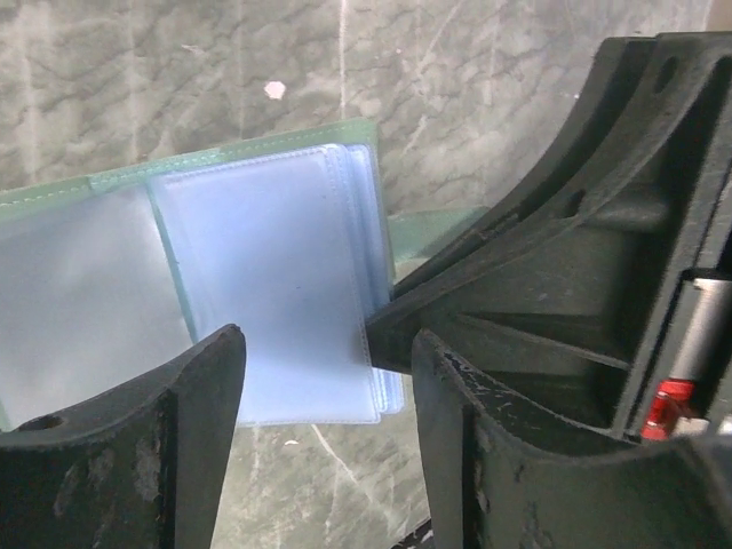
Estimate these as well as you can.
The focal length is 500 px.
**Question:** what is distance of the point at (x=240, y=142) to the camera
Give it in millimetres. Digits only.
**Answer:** 174

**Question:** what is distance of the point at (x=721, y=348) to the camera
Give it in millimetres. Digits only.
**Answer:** 123

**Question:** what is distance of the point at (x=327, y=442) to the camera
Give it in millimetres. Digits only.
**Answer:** 218

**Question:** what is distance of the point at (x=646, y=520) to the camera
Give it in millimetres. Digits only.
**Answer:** 38

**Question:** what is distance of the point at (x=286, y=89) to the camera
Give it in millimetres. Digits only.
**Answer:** 178

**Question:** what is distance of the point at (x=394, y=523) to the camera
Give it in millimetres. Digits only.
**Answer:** 248

